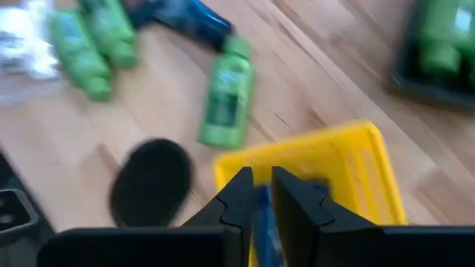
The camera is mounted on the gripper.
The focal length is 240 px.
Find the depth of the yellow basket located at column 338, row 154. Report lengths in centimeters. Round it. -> Somewhere near 21 cm.
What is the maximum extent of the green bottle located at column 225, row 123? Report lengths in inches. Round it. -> Roughly 4 in at its longest.
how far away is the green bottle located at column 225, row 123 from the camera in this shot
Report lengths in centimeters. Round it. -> It's about 20 cm away.
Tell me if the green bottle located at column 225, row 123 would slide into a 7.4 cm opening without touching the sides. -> Yes
